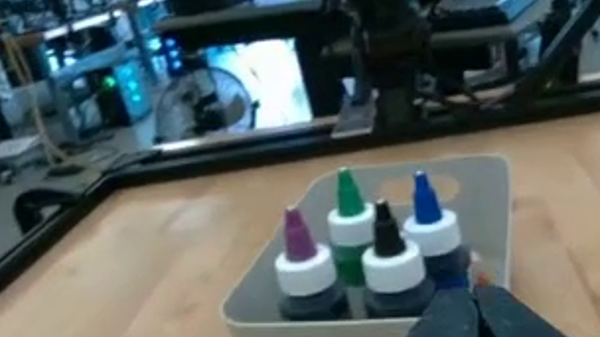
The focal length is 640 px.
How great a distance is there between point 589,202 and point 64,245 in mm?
512

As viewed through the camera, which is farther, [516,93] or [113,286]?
[516,93]

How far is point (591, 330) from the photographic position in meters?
0.34

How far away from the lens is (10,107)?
4.33m

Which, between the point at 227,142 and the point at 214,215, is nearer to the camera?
the point at 214,215

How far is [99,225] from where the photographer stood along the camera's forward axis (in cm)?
72.3

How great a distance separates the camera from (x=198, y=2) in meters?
1.29

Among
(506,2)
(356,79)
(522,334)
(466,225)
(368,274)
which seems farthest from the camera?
(506,2)

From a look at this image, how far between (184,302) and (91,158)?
3766 mm

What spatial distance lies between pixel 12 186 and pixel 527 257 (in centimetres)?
403.7

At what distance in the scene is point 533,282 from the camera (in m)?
0.41

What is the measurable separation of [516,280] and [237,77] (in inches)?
125.63

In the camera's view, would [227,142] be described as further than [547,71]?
Yes

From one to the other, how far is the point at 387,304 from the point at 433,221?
4.9cm

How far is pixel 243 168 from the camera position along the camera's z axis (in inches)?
31.11

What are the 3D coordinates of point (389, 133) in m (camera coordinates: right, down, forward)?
(0.106, -0.041, 0.743)

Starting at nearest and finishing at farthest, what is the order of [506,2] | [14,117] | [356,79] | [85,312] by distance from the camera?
[85,312]
[356,79]
[506,2]
[14,117]

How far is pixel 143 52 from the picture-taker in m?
4.75

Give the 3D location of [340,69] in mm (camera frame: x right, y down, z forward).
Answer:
(76, -175, 1150)

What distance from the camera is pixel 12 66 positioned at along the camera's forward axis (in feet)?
13.65

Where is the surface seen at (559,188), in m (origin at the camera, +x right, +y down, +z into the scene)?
(0.226, 0.017, 0.531)

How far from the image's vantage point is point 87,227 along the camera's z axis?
2.378ft

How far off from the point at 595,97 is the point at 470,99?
145mm
